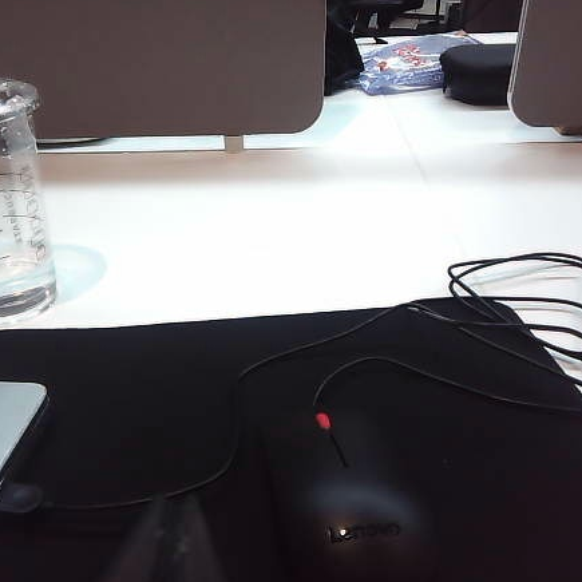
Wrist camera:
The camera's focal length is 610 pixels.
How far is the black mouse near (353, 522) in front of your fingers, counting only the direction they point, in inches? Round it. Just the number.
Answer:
3
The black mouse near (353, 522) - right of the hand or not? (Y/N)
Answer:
Y.
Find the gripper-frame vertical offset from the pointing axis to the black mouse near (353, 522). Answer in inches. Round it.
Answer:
down by 4
